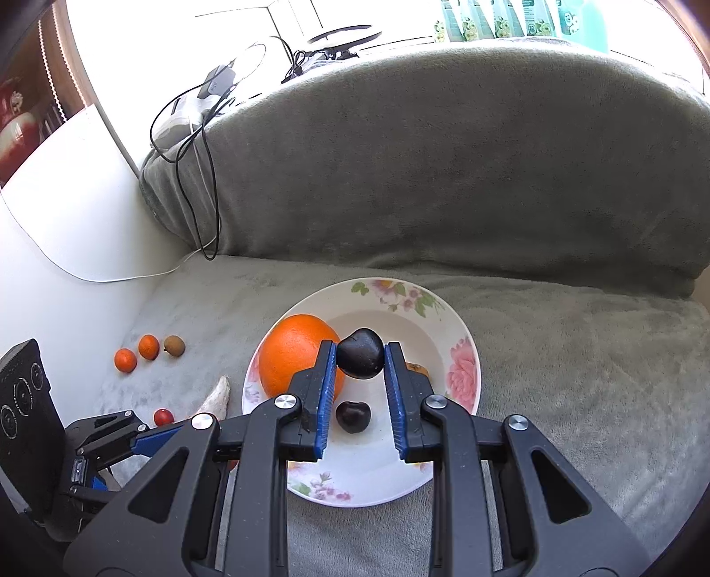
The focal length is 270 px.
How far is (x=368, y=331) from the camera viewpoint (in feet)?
0.409

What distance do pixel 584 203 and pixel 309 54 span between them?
551 mm

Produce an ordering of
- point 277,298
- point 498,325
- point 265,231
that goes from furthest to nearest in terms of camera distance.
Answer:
point 265,231, point 277,298, point 498,325

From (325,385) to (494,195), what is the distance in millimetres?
191

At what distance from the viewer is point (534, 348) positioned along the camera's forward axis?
0.175 m

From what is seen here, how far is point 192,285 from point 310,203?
257mm

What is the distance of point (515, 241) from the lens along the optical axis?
0.215 meters

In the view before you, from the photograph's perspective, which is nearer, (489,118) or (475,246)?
(489,118)

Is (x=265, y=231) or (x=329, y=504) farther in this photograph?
(x=265, y=231)

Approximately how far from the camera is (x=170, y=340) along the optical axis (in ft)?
0.944

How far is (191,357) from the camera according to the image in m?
0.287

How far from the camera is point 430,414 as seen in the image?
0.074 metres

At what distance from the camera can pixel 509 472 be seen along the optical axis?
2.06 inches

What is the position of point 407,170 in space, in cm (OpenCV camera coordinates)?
(4.1, -9.0, 21.0)

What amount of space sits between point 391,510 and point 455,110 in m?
0.276

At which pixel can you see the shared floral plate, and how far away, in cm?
[466,337], 17.1 cm

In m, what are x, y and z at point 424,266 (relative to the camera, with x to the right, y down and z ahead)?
(0.070, -0.014, 0.277)

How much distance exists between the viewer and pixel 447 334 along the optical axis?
18.6cm
